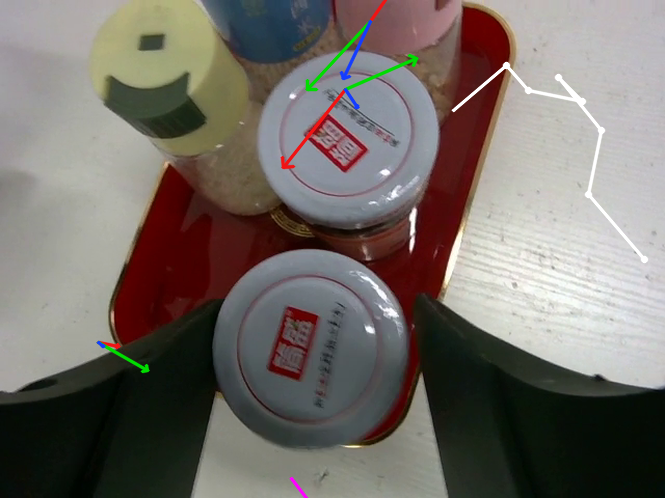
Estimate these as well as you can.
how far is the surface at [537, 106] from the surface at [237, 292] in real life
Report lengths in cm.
19.8
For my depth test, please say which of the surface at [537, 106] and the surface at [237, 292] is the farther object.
surface at [537, 106]
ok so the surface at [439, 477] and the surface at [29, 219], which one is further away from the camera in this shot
surface at [29, 219]
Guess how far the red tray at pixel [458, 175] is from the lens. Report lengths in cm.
22.3
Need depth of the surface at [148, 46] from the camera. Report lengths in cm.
13.8
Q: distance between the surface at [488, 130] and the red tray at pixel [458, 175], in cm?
2.8
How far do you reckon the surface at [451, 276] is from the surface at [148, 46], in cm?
17.1
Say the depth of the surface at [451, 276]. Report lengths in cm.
21.8
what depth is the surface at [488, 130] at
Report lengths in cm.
20.8
